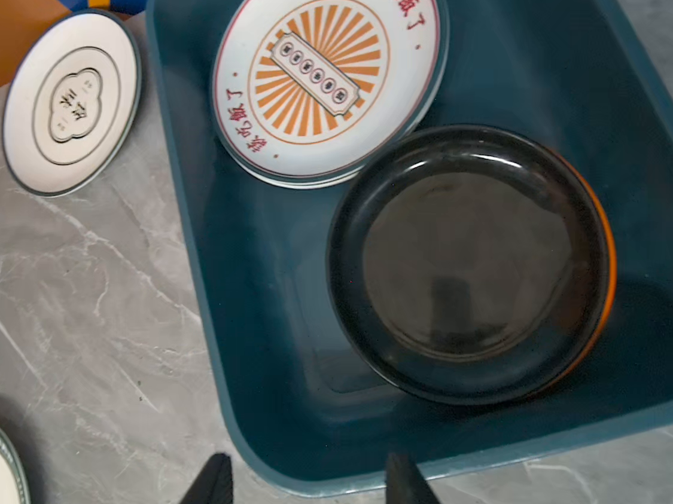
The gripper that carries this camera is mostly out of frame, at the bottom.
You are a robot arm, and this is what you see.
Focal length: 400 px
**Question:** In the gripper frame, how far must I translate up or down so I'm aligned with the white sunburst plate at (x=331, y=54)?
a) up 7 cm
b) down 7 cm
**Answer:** a

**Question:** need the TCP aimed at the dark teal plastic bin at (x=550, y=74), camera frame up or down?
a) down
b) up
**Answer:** b

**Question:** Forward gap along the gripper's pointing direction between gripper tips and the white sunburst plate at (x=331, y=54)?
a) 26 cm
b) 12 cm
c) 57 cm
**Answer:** a

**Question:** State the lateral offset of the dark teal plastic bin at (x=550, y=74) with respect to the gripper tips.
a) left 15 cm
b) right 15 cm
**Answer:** b

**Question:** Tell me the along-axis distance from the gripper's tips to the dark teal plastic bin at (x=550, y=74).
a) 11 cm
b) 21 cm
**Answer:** b

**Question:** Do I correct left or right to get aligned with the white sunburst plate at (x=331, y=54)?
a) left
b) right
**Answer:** b

